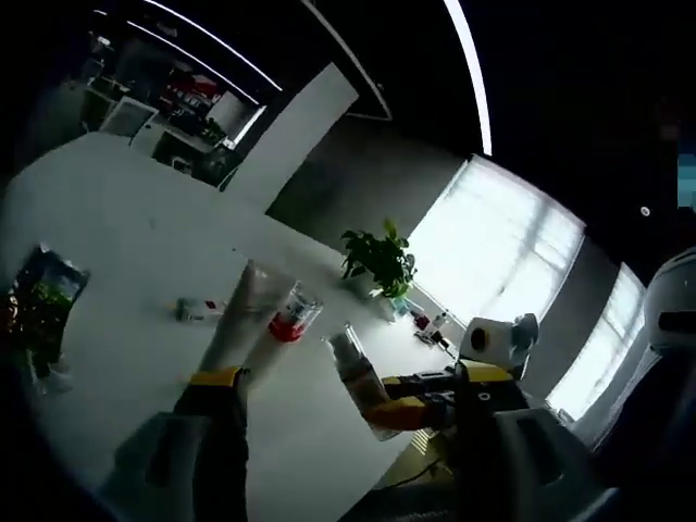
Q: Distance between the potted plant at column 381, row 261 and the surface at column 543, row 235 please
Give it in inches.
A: 88 in
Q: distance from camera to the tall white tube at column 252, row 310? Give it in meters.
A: 0.17 m
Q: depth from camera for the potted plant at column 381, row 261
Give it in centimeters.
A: 102 cm
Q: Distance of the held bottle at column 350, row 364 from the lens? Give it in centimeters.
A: 17 cm
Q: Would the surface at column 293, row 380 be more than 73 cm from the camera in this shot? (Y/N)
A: N
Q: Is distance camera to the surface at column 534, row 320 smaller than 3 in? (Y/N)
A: N
